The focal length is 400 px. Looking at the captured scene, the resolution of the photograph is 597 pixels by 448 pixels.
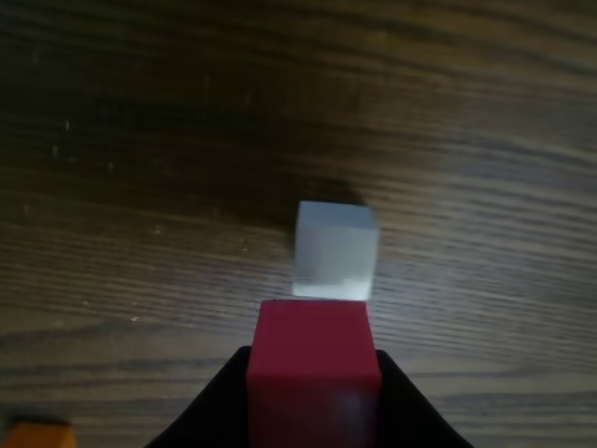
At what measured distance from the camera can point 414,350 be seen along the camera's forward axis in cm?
17.0

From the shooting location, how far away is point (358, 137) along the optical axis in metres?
0.14

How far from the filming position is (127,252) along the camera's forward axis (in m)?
0.16

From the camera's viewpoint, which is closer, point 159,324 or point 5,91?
point 5,91

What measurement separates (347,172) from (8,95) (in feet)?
0.41

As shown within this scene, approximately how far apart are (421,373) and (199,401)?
0.422ft

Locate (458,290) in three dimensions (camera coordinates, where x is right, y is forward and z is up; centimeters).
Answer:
(6.5, 16.1, -2.7)

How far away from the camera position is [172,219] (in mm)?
156

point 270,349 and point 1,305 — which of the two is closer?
point 270,349

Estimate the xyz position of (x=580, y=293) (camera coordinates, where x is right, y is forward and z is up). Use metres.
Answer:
(0.115, 0.159, -0.028)

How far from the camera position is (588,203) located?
148 mm

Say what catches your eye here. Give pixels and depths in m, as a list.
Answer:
- pale cube [335, 249]: 0.128 m
- tabletop [540, 148]: 0.142 m

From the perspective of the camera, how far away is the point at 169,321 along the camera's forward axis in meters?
0.17

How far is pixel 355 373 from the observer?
0.08 metres

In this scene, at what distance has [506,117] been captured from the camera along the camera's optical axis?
0.14m

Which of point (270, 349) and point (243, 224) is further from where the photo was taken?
point (243, 224)

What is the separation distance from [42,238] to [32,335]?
47 mm

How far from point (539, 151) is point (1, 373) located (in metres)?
0.24
